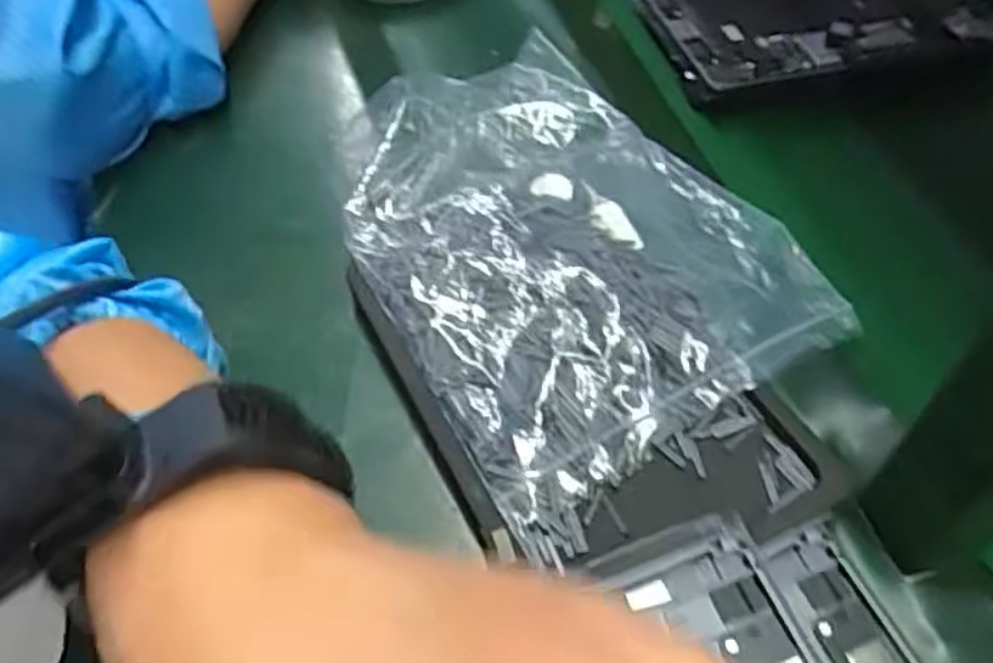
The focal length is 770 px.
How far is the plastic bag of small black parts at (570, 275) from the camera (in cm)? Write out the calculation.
Endpoints: (386, 84), (629, 475)
Physical span ≈ 26.3 cm
Span in pixels = √((629 − 386)² + (475 − 84)²) = 460 px
Distance = focal length × physical span / span in pixels = 770 × 26.3 / 460 = 44.0 cm
